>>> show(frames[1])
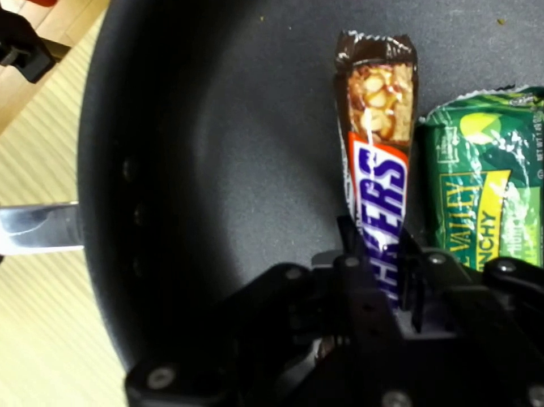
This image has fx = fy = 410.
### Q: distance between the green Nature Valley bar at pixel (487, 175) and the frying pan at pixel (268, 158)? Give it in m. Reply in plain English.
Best guess: 0.093 m.

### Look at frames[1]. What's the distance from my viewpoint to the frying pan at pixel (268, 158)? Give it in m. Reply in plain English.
Approximately 0.192 m.

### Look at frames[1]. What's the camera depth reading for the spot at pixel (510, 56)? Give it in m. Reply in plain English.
Depth: 0.167 m.

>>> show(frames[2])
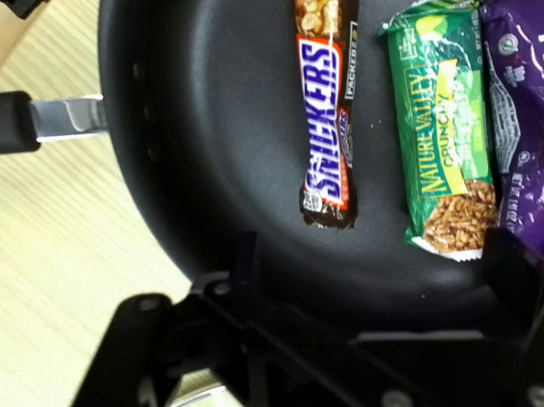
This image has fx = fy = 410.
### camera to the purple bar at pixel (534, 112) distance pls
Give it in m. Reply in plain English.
0.187 m, roughly.

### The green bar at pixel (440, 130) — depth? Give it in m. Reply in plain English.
Maybe 0.199 m.

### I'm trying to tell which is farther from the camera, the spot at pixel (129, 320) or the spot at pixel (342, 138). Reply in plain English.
That's the spot at pixel (342, 138).

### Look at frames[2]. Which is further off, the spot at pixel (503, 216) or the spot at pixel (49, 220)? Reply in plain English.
I think the spot at pixel (49, 220).

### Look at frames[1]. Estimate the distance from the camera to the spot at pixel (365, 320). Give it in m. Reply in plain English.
It's about 0.091 m away.

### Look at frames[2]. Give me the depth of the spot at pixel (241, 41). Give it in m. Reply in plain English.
Its depth is about 0.224 m.

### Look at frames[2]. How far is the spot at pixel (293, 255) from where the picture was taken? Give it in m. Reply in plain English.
Its depth is about 0.246 m.

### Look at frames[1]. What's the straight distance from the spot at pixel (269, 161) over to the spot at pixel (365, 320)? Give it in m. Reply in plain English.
I'd say 0.113 m.

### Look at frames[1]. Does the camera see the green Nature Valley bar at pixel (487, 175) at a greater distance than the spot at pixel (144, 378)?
yes

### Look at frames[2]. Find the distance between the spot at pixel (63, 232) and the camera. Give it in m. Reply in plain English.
Looks like 0.269 m.

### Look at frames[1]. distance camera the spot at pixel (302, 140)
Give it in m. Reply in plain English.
0.188 m from the camera.

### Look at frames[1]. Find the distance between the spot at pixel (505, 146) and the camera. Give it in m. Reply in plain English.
Looks like 0.147 m.

